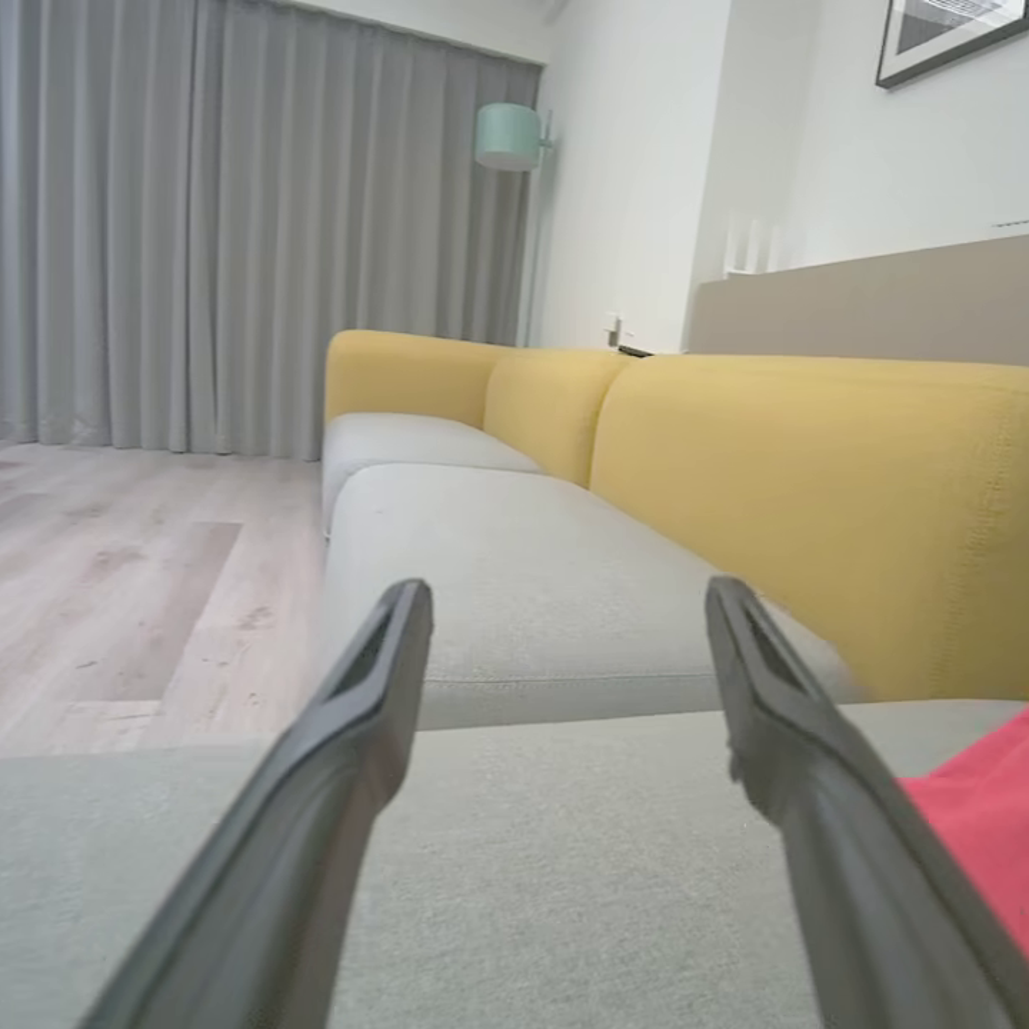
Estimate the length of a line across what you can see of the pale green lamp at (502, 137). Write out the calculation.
True size ≈ 31.5 cm
Endpoints: (473, 137), (548, 137)
Size in the image = 548 − 473 = 75 px
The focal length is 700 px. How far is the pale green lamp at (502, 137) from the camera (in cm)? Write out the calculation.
Depth = focal length × true size ÷ size in the image = 700 × 31.5 ÷ 75 = 294.0 cm
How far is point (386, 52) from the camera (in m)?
3.15
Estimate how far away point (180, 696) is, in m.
1.15
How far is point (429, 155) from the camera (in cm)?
330.6
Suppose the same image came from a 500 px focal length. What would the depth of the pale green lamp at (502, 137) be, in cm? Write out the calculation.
Depth = focal length × true size ÷ size in the image = 500 × 31.5 ÷ 75 = 210.0 cm
